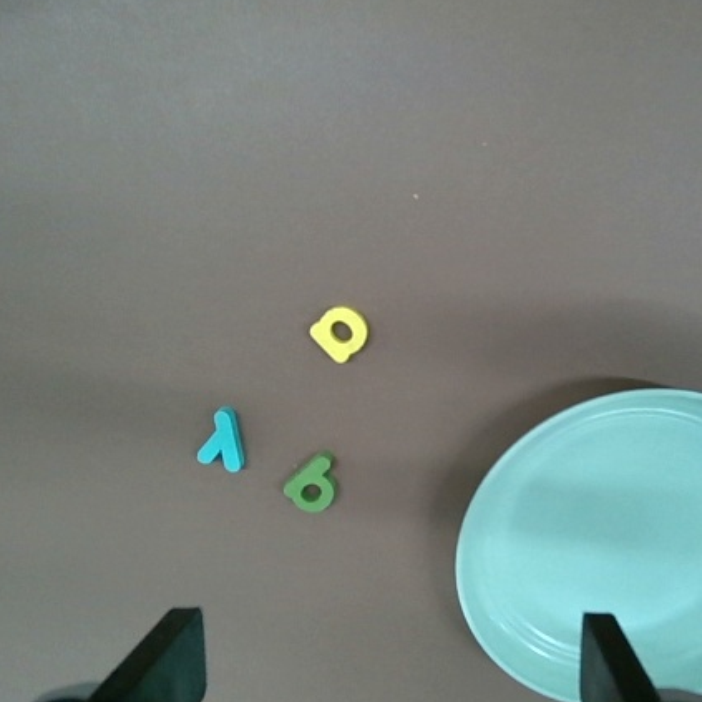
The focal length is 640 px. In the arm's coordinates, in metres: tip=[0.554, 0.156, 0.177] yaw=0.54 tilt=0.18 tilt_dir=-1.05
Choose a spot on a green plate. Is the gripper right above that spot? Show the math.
Green plate: at (643, 538)
Where the gripper would land: (417, 405)
Gap right in the image: about 0.126 m
Gap up in the image: about -0.081 m
Image right, in the arm's axes = (cos(yaw), sin(yaw)) = (cos(0.54), sin(0.54)) = (0.858, 0.514)
Image up, in the arm's axes = (-sin(yaw), cos(yaw)) = (-0.514, 0.858)
Move = gap right * image right + gap up * image up = 0.126 * (0.858, 0.514) + (-0.081) * (-0.514, 0.858) = (0.150, -0.005) m
New position = tip + move = (0.554, 0.156) + (0.150, -0.005) = (0.704, 0.151) m
Distance to move = sqrt(0.150^2 + (-0.005)^2) = 0.150 m
Lined up (within 0.02 m)? 0.150 >= 0.02, so no
